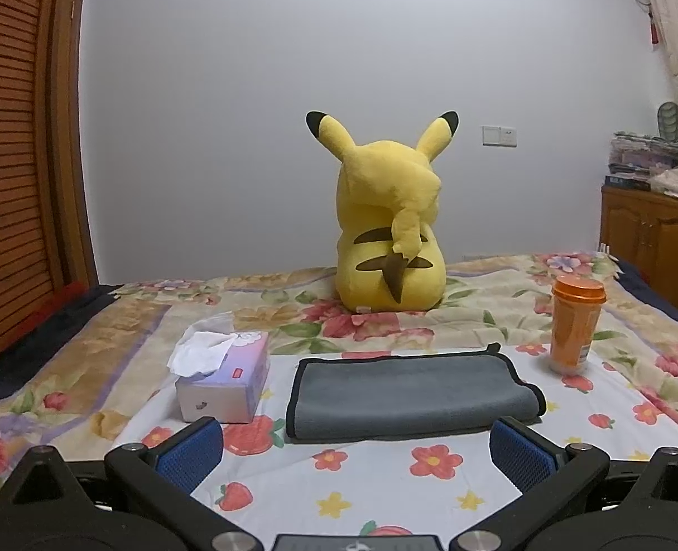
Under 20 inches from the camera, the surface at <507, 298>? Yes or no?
no
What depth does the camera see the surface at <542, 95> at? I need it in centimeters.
169.8 centimeters
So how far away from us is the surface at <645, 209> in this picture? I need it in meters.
1.468 meters
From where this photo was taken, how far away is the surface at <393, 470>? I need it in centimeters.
37.5 centimeters
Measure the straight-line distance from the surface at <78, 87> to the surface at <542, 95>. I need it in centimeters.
223.5 centimeters
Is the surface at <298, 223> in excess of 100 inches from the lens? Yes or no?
no
